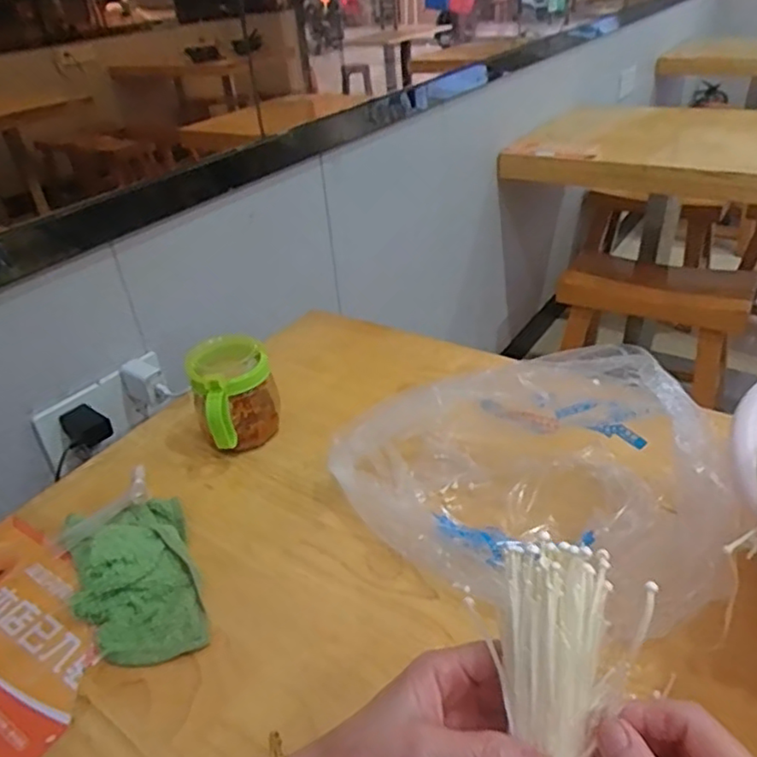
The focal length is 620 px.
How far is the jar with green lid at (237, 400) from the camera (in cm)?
62.0
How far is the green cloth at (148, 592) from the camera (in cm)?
49.6
